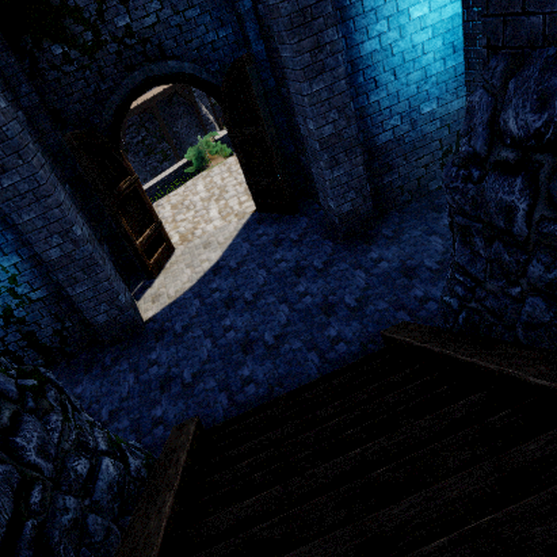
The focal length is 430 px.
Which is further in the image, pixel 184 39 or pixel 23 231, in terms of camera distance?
pixel 184 39

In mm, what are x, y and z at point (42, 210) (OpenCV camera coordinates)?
(-3868, -1074, 7104)

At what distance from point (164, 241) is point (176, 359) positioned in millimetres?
4373

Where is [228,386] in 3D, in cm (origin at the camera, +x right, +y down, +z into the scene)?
(-78, 169, 652)

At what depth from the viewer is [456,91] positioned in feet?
28.5

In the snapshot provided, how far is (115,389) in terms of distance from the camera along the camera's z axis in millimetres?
7332

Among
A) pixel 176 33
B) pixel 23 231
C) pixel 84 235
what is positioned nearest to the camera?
pixel 23 231

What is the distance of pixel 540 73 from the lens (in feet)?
9.50

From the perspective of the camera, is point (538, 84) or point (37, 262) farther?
point (37, 262)

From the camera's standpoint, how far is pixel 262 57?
982cm

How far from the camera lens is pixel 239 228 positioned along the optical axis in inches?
442

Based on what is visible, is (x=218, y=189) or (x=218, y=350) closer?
(x=218, y=350)

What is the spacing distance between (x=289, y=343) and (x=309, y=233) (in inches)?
139

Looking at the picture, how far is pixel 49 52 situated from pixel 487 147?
29.7 feet

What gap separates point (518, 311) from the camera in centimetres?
351

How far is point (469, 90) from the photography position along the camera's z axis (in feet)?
27.8

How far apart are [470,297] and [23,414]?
3839mm

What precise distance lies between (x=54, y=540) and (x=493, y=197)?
3.81 metres

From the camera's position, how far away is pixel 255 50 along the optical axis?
383 inches

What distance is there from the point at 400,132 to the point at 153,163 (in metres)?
25.4

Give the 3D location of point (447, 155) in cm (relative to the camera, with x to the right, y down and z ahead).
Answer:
(339, -242, 922)

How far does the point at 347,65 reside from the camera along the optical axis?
311 inches

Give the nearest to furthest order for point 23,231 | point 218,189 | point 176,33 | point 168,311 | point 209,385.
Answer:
point 209,385 → point 23,231 → point 168,311 → point 176,33 → point 218,189
